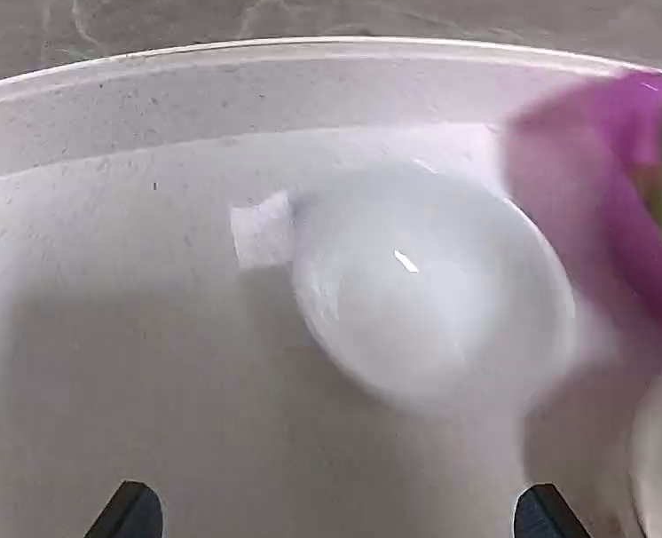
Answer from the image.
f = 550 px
Question: camera to point (360, 298) distance pls
Use mm. Just the number.
Answer: 254

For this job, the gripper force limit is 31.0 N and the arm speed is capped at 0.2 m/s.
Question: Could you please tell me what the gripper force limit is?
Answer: The gripper force limit is 31.0 N.

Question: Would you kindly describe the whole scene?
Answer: A glossy, whitish rounded object sits on a pale surface with a raised rim, next to a small white scrap. A blurry purple object is at the right edge, and two dark gripper tips show at the bottom. Beyond the rim is a grey surface with lighter veins.

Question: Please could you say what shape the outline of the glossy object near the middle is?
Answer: Its outline is round, close to an oval.

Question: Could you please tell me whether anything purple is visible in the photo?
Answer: Yes, on the right.

Question: How much deeper does point (521, 208) sit in the image than point (239, 398)? Use mm. Just the number.
Answer: 86

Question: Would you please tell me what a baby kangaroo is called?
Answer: A baby kangaroo is called a joey.

Question: Which is nearest the camera out of point (199, 451) and the plain white bowl at (434, 293)?
Answer: point (199, 451)

